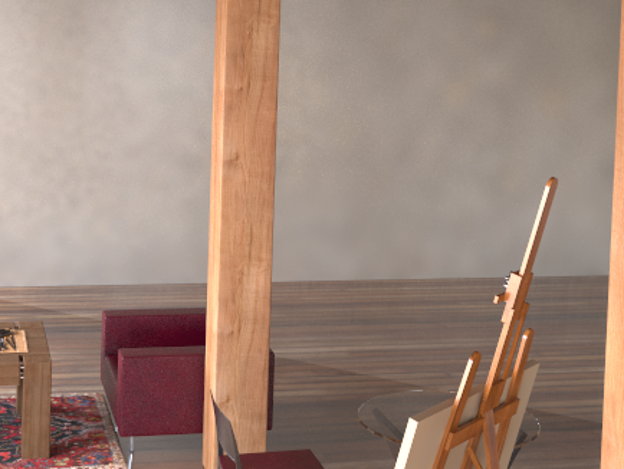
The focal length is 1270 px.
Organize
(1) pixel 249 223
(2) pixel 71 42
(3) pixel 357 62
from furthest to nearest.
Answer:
1. (3) pixel 357 62
2. (2) pixel 71 42
3. (1) pixel 249 223

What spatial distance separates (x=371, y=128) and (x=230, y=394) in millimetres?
5280

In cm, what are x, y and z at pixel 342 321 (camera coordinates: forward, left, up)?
(1047, -25, -69)

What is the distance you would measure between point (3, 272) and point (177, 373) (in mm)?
4428

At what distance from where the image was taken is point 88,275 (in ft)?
37.2

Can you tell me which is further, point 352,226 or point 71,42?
point 352,226

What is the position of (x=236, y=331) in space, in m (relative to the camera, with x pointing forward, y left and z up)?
(6.86, 0.40, -0.51)

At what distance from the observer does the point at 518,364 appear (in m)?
3.59

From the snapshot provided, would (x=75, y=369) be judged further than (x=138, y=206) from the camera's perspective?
No

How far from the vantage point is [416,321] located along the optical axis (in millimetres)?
10577

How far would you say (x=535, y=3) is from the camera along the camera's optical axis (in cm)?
1197

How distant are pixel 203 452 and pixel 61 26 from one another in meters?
4.97

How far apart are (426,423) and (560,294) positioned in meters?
8.76

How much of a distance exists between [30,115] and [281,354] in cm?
326

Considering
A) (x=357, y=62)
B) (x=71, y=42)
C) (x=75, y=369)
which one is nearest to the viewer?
(x=75, y=369)

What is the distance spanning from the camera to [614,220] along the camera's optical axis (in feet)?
8.79

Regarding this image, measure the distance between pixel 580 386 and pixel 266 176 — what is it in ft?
11.0

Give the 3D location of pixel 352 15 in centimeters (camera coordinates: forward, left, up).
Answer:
(1153, -38, 200)

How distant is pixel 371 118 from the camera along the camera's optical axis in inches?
463

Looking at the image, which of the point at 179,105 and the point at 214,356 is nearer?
the point at 214,356

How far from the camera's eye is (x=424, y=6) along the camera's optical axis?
11688 mm

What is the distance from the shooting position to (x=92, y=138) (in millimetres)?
11116

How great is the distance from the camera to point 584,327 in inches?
418
